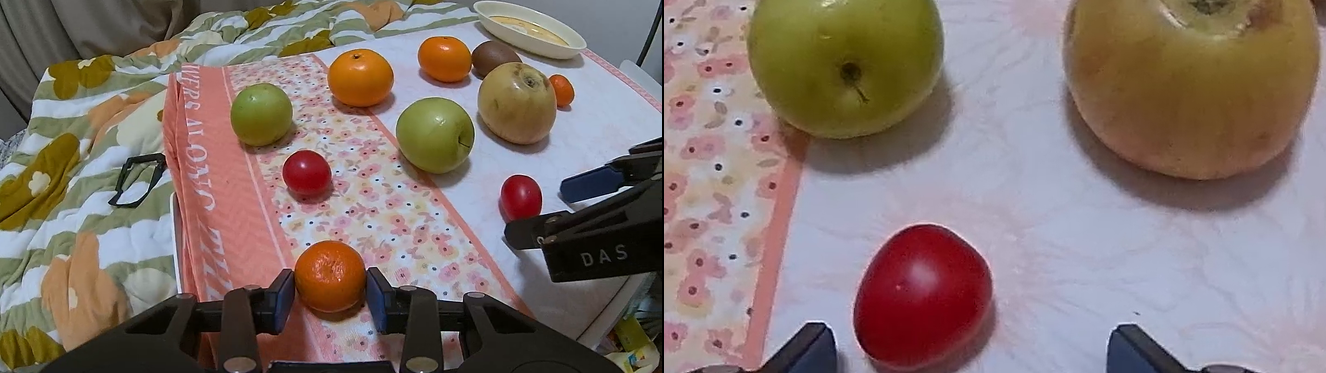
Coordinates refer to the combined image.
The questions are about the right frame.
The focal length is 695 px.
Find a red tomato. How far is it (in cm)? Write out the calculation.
Position in the image: (923, 294)
Edge pixels: (923, 223), (923, 370)
Size in pixels = 370 - 223 = 147 px
Real size: about 3.4 cm
Depth = focal length * real size / size in pixels = 695 * 3.4 / 147 = 16.1 cm
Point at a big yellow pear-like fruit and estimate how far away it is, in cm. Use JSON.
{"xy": [1191, 46], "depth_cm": 15.4}
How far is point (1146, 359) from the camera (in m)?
0.116
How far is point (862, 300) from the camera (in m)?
0.156
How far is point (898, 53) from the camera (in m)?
0.175
